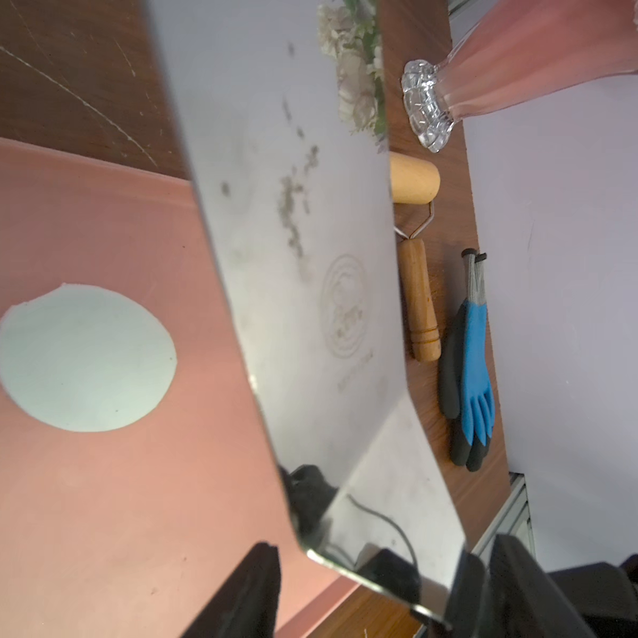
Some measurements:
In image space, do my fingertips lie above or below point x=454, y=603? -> above
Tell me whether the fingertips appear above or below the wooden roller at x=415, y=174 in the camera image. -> below
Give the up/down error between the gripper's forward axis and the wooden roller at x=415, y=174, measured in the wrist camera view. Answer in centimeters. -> up 6.7
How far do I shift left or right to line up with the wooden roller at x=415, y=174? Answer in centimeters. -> right 4.6
